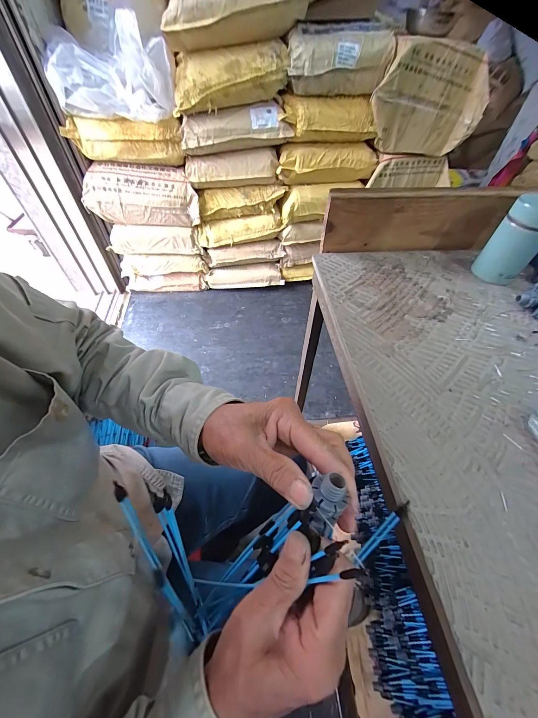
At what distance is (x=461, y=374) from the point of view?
0.337 m

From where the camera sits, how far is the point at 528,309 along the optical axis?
409 mm

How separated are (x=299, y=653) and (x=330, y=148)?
1460 millimetres

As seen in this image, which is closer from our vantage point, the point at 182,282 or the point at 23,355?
the point at 23,355

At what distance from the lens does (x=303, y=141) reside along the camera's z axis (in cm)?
114.9

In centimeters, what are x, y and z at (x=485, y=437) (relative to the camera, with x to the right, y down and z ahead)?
(22.3, 8.1, 28.8)

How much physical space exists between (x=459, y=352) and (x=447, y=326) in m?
0.048

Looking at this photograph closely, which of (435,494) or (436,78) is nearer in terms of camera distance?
(435,494)

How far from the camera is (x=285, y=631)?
16.3 centimetres

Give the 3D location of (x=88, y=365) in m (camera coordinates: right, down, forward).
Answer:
(-0.178, 0.006, 0.276)

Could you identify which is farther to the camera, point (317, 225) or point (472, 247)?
point (317, 225)

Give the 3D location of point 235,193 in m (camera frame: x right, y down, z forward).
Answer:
(-0.147, -0.737, 1.247)

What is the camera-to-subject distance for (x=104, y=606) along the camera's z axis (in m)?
0.226

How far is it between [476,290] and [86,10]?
155.3cm

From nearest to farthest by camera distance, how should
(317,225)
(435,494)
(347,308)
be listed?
(435,494), (347,308), (317,225)

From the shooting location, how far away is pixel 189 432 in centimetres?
22.1

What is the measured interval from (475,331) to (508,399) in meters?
0.108

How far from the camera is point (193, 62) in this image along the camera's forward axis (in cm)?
94.1

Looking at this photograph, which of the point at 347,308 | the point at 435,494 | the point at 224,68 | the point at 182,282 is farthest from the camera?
the point at 182,282

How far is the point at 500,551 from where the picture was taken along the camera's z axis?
0.749 ft

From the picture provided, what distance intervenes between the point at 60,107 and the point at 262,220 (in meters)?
0.803

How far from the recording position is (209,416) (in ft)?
0.721

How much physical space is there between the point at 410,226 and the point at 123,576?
585mm
